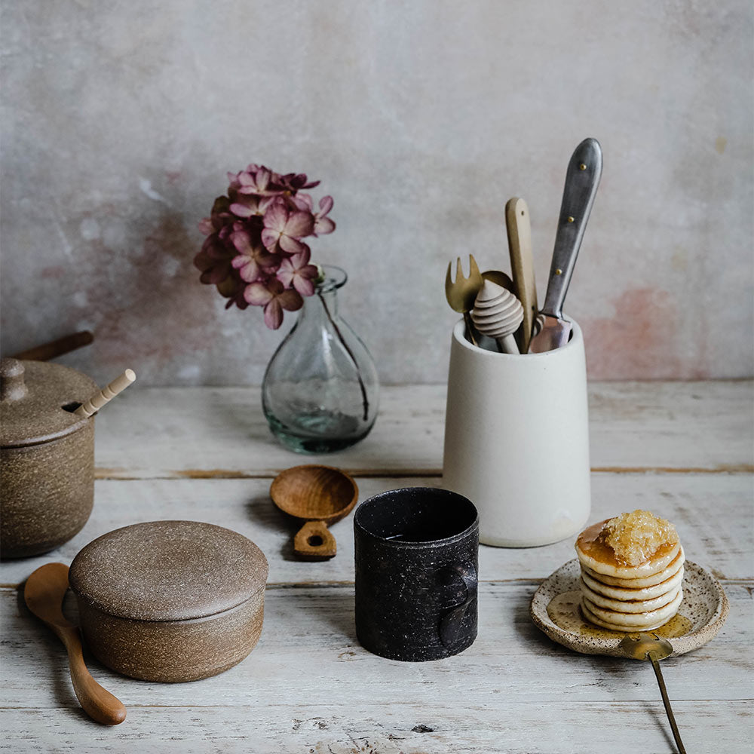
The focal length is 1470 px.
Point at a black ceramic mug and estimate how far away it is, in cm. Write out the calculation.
Pixel: (417, 573)
Edge pixels: (415, 660), (417, 487)
Size in the image = sqrt((417 - 415)^2 + (660 - 487)^2) = 173 px
True size ≈ 11.1 cm
Distance = focal length * true size / size in the image = 1470 * 11.1 / 173 = 94.3 cm
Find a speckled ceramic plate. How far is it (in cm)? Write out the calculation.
Pixel: (602, 641)
Edge pixels: (531, 614), (727, 611)
Size in the image = sqrt((727 - 531)^2 + (614 - 611)^2) = 196 px
True size ≈ 13.0 cm
Distance = focal length * true size / size in the image = 1470 * 13.0 / 196 = 97.5 cm
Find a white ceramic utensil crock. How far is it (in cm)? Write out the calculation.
Pixel: (519, 440)
Edge pixels: (508, 354), (533, 544)
Size in the image = sqrt((533 - 508)^2 + (544 - 354)^2) = 192 px
True size ≈ 13.8 cm
Distance = focal length * true size / size in the image = 1470 * 13.8 / 192 = 105.7 cm
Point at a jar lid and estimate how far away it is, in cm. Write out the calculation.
Pixel: (169, 571)
Edge pixels: (68, 575), (267, 568)
Size in the image = sqrt((267 - 68)^2 + (575 - 568)^2) = 199 px
True size ≈ 12.7 cm
Distance = focal length * true size / size in the image = 1470 * 12.7 / 199 = 93.8 cm
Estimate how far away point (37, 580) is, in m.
1.01
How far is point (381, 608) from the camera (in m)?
0.94
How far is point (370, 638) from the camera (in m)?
0.96
